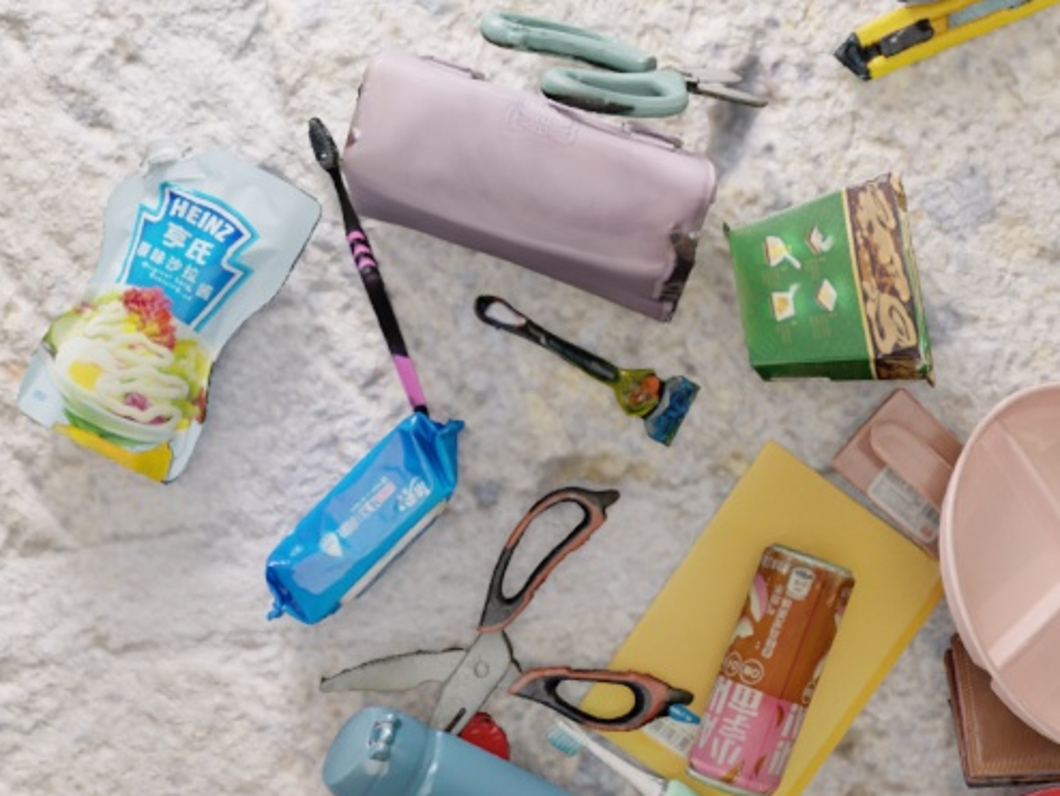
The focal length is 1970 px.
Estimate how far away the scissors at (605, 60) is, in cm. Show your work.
Opposite edges: (480, 19), (764, 105)
Real size parallel to the image plane ≈ 16.6 cm
Size in pixels = sqrt((764 - 480)^2 + (105 - 19)^2) = 297 px
Distance from the camera = focal length * real size / size in pixels = 1970 * 16.6 / 297 = 110.1 cm
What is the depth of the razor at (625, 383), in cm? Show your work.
Opposite edges: (473, 309), (686, 416)
Real size parallel to the image plane ≈ 14.2 cm
Size in pixels = sqrt((686 - 473)^2 + (416 - 309)^2) = 238 px
Distance from the camera = focal length * real size / size in pixels = 1970 * 14.2 / 238 = 117.5 cm
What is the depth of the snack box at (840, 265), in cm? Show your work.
Opposite edges: (734, 276), (917, 276)
Real size parallel to the image plane ≈ 10.6 cm
Size in pixels = 917 - 734 = 183 px
Distance from the camera = focal length * real size / size in pixels = 1970 * 10.6 / 183 = 114.1 cm
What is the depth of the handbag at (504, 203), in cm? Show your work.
Opposite edges: (350, 122), (697, 244)
Real size parallel to the image plane ≈ 20.5 cm
Size in pixels = sqrt((697 - 350)^2 + (244 - 122)^2) = 368 px
Distance from the camera = focal length * real size / size in pixels = 1970 * 20.5 / 368 = 109.7 cm
